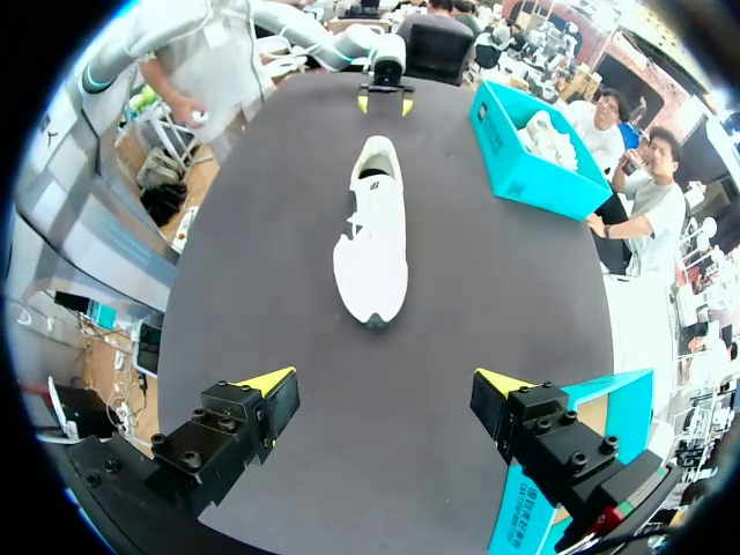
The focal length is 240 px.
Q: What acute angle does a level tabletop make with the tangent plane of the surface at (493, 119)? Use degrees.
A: 89
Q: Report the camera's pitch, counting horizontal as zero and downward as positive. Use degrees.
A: 69
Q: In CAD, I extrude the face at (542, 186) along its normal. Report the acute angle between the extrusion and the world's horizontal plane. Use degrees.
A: 0
